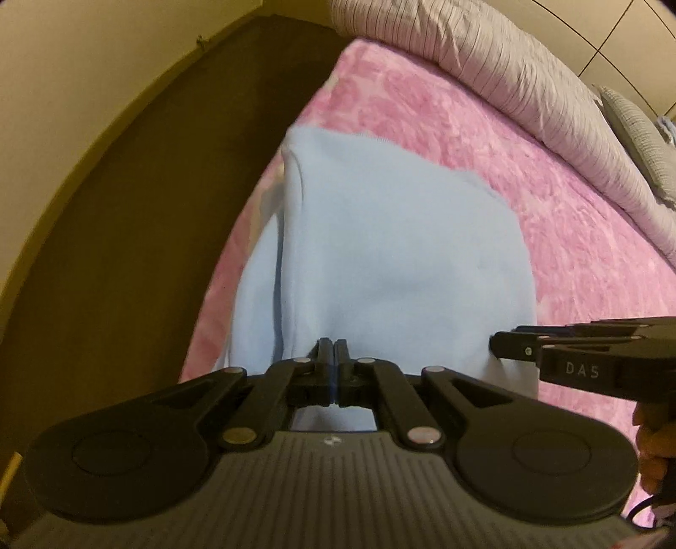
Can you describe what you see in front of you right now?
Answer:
A black gripper is over a piece of folded fabric lying at the edge of a patterned bed, with another gripper and part of a hand at the right.
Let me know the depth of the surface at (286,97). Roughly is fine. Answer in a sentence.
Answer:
Seen from the camera, the surface at (286,97) lies at a depth of 126cm.
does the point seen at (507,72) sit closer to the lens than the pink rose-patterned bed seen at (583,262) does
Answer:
no
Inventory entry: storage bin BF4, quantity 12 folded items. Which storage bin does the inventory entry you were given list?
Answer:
Bin BF4
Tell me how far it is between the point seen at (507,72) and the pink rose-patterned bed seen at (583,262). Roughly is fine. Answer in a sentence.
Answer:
The vector from the point seen at (507,72) to the pink rose-patterned bed seen at (583,262) has a length of 39cm.
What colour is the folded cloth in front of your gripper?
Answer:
Light blue
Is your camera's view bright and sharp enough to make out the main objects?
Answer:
Yes, the scene is well lit and the main objects are reasonably clear.
